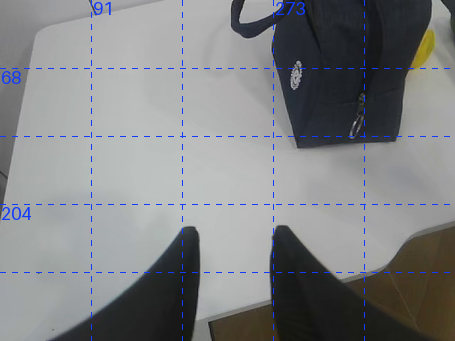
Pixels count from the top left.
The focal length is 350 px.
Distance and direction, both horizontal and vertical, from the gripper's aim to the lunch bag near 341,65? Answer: right 11.1 centimeters, up 3.7 centimeters
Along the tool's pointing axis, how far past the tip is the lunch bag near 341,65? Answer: about 26.8 centimeters
